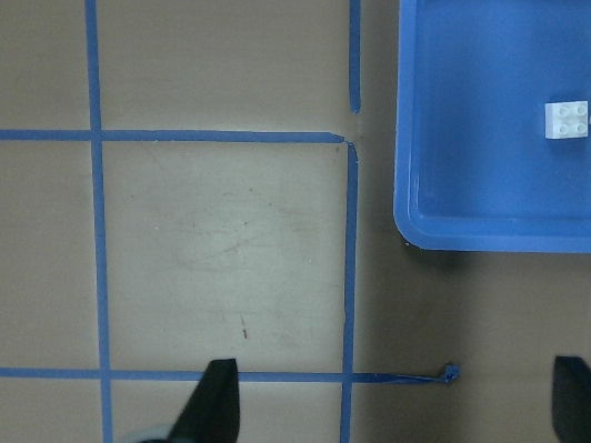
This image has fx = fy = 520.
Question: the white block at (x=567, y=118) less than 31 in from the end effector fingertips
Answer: Yes.

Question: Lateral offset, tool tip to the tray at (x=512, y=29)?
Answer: 127 mm right.

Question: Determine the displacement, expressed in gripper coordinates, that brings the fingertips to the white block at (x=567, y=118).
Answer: 174 mm right, 77 mm up, 318 mm forward.

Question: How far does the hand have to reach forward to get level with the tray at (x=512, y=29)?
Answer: Around 336 mm.

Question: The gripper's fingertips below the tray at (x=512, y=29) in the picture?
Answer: Yes.

